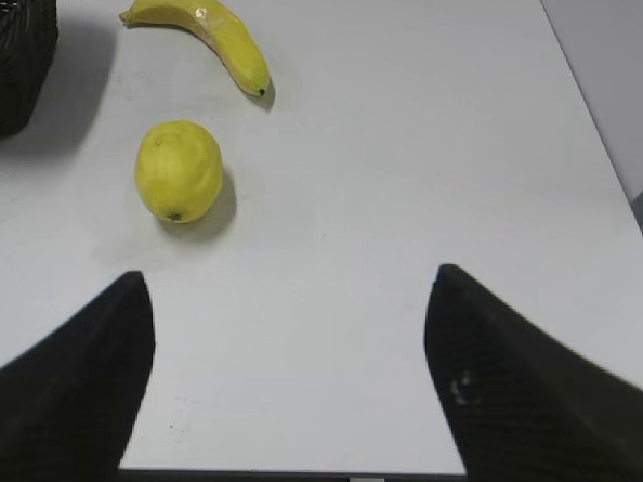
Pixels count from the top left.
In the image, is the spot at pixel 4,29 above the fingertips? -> Yep.
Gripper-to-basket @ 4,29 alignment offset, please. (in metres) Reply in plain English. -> Shift 0.198m left and 0.028m up.
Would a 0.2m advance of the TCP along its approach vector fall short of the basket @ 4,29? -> yep
